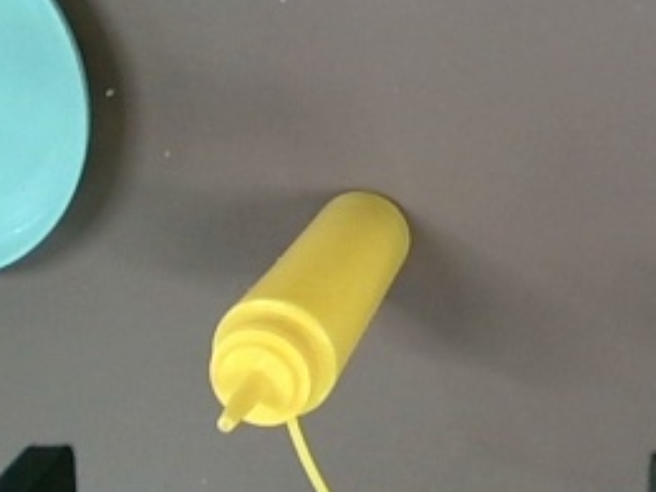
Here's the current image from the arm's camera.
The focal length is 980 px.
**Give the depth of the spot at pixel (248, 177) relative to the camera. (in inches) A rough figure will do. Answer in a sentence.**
Measured from the camera, the spot at pixel (248, 177) is 20 in away.

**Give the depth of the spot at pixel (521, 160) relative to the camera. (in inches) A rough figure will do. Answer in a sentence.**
Measured from the camera, the spot at pixel (521, 160) is 18 in away.

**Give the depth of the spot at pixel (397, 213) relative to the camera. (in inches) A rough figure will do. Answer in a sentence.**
Measured from the camera, the spot at pixel (397, 213) is 19 in away.

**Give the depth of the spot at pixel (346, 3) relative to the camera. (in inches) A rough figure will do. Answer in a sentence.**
Measured from the camera, the spot at pixel (346, 3) is 18 in away.

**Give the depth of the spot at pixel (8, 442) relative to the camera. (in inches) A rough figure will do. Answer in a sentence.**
Measured from the camera, the spot at pixel (8, 442) is 24 in away.

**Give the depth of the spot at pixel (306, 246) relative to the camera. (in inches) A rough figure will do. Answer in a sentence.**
Measured from the camera, the spot at pixel (306, 246) is 17 in away.

